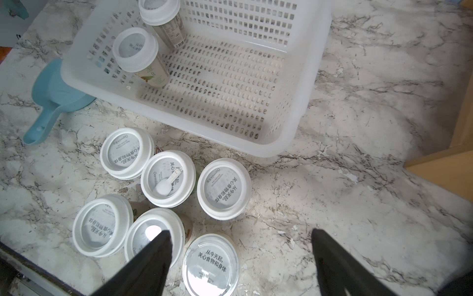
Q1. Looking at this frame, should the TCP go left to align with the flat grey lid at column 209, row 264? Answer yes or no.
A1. Yes

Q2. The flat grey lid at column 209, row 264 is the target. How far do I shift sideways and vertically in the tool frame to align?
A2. 0.035m to the left, 0.122m down

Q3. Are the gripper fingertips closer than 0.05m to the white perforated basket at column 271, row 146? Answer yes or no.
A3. No

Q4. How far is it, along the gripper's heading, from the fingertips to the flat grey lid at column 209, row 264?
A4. 0.059m

